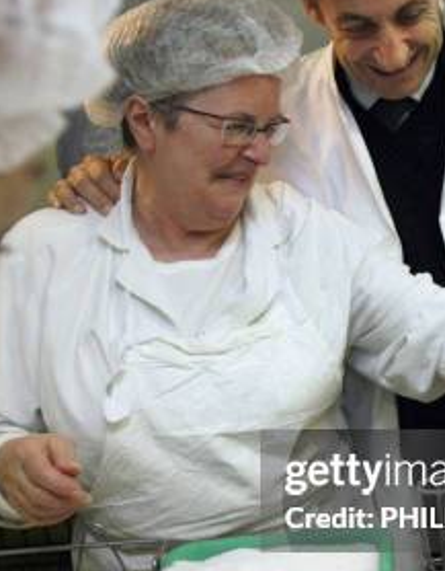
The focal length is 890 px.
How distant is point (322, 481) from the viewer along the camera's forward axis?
1304mm

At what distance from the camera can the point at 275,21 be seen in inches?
52.5

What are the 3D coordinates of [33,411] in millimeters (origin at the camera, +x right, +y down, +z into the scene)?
(-286, 192, 1384)

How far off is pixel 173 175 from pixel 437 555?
65 cm

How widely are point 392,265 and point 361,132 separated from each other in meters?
0.39

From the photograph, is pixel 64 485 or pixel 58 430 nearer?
pixel 64 485

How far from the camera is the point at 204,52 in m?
1.30

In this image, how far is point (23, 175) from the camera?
14.4 inches

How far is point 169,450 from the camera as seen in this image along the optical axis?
1.27 metres

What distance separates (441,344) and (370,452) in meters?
0.25

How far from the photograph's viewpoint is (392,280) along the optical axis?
143cm

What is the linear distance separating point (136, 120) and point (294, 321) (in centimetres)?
39

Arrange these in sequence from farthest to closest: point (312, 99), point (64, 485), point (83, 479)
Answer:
1. point (312, 99)
2. point (83, 479)
3. point (64, 485)

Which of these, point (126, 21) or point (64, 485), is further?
point (126, 21)

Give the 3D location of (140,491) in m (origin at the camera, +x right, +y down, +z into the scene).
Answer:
(-0.12, 0.29, 1.28)

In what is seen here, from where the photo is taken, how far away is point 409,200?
172 cm

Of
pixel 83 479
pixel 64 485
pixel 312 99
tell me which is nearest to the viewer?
pixel 64 485

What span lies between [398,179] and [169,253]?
57cm

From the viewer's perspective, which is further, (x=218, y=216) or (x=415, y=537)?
(x=218, y=216)

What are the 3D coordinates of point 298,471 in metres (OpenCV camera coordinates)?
(0.11, 0.27, 1.30)

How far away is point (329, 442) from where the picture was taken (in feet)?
4.53

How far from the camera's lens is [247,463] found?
4.16ft

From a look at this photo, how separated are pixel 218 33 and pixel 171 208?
27 centimetres
